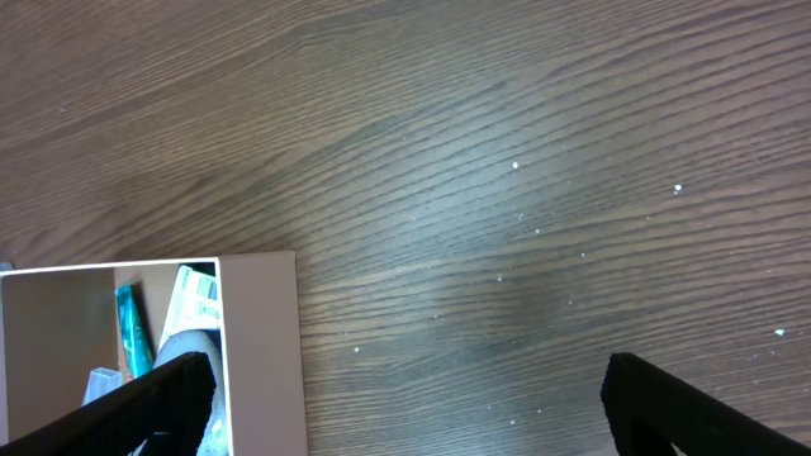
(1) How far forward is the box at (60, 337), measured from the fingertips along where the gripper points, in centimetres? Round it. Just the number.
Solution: 20
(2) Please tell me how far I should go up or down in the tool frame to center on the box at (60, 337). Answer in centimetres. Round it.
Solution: down by 16
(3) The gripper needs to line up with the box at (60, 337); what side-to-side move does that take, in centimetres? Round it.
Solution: left by 29
